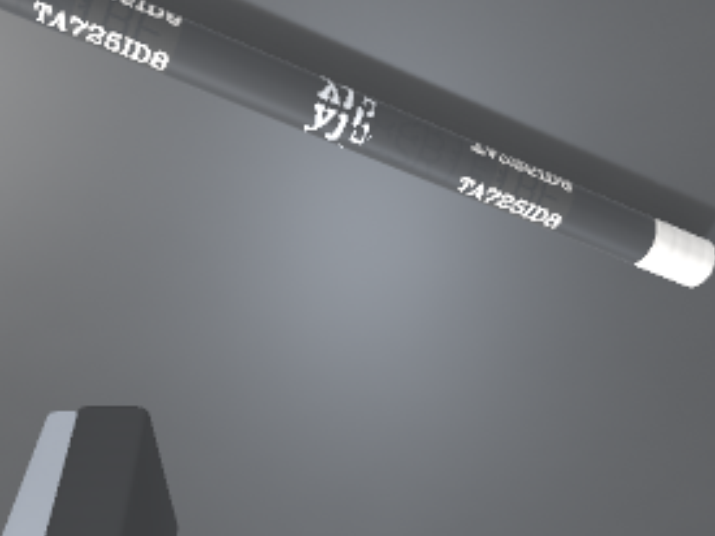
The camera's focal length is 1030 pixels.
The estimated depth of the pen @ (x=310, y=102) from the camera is 16.7 cm.
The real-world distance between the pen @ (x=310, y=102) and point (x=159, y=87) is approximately 2.7 cm.
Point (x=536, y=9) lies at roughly 16.5 cm from the camera.
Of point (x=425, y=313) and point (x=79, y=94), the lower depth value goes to point (x=79, y=94).
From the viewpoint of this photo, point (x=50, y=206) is 19.3 cm away.
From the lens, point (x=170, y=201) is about 19.2 cm away.
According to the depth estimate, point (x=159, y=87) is 17.5 cm from the camera.
